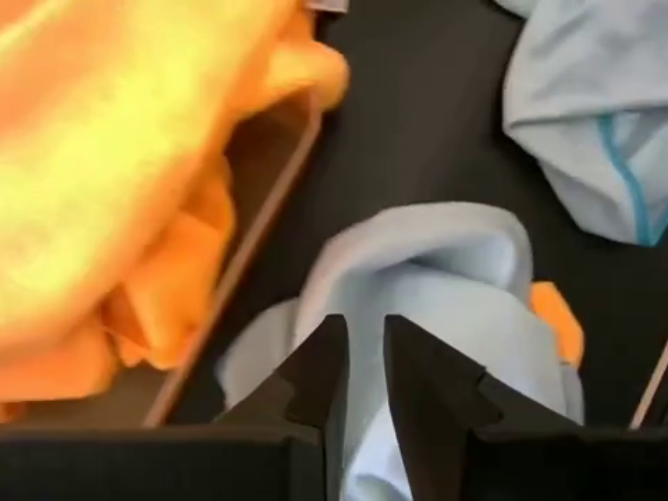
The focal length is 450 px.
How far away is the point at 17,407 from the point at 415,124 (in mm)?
274

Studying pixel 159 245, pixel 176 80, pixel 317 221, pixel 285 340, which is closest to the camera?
pixel 176 80

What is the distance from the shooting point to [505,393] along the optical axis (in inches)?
2.66

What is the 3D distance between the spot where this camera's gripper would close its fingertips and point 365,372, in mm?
122

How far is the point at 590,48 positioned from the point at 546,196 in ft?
0.264

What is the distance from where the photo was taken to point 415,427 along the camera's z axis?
8.1 cm

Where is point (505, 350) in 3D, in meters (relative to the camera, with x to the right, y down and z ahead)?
(0.077, 0.045, 0.204)

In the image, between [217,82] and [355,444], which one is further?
[355,444]

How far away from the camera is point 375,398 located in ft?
0.730

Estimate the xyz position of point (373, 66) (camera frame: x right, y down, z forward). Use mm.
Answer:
(23, -107, 263)

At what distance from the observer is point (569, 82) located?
24.2cm

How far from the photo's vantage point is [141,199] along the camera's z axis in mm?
182

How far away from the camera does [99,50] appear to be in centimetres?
17.7

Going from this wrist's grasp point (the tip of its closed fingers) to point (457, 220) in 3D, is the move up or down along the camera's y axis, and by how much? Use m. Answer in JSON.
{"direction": "up", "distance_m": 0.034}

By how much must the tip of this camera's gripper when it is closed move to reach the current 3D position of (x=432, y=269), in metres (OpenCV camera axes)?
(0.038, -0.011, 0.104)

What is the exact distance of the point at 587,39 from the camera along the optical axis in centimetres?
23.8

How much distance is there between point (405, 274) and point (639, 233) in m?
0.135

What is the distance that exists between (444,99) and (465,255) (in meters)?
0.105

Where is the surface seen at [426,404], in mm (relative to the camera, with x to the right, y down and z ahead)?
(15, 25, 74)

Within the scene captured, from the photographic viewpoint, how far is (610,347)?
0.874 feet

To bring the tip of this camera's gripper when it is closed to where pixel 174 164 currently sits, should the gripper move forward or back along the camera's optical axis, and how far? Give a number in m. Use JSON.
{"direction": "forward", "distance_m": 0.070}

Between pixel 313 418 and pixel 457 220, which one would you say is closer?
pixel 313 418

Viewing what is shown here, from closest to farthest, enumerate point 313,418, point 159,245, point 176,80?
point 313,418
point 176,80
point 159,245

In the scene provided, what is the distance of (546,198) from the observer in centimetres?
26.5

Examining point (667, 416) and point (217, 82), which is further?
point (667, 416)

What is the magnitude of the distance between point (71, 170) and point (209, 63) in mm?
70

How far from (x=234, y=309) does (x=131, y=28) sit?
0.151 meters
